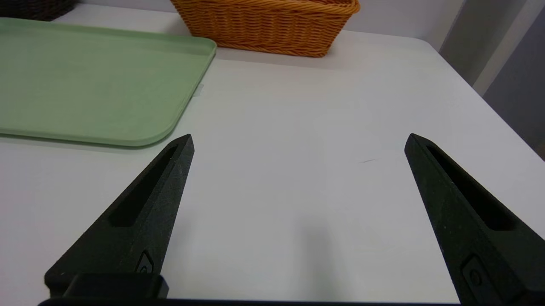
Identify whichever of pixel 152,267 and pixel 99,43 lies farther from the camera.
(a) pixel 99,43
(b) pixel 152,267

(a)

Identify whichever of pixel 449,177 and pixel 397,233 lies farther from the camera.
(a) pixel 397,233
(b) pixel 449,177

(a)

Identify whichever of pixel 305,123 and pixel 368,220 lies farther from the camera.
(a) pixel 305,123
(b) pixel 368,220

(a)

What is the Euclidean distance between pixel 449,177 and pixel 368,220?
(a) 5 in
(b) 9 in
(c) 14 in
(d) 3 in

(a)

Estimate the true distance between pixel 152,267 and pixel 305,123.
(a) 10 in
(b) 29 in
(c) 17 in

(a)

